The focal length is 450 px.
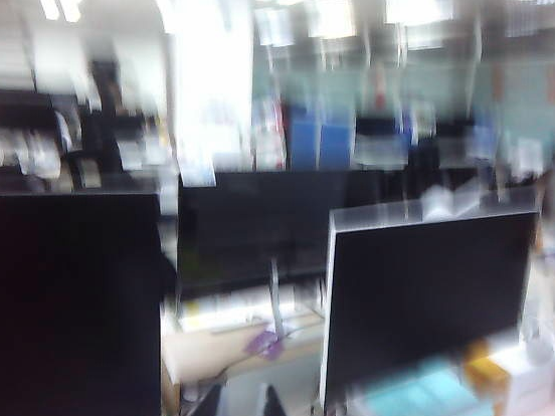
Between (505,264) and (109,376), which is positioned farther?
(505,264)

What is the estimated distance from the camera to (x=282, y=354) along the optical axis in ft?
3.244

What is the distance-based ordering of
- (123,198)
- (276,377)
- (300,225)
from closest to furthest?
(123,198) < (276,377) < (300,225)

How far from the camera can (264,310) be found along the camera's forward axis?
1.198 metres

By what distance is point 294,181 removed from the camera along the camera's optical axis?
1033 mm

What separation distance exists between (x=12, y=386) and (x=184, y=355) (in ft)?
1.599

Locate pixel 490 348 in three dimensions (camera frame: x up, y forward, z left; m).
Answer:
(-0.307, 0.994, -0.465)

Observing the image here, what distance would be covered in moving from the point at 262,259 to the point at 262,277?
44 mm

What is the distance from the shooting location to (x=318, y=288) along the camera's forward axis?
120.4 centimetres

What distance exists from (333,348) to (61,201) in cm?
48.4

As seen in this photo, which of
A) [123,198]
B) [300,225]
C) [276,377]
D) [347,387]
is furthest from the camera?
[300,225]

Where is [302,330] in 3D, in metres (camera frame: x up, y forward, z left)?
(-0.293, 1.094, -0.059)

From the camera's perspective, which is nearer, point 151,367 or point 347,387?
point 151,367

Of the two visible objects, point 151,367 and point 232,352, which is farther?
point 232,352

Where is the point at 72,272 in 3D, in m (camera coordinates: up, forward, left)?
(-0.077, 0.553, 0.244)

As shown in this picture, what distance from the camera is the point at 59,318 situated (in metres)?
0.557

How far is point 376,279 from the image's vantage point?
0.786m

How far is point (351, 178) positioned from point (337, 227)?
1.337ft

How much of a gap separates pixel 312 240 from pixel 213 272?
25.1 cm

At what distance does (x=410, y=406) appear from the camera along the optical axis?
0.925 m

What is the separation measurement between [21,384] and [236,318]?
657 mm

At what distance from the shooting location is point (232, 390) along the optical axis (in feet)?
2.971

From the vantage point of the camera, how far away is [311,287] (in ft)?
3.732
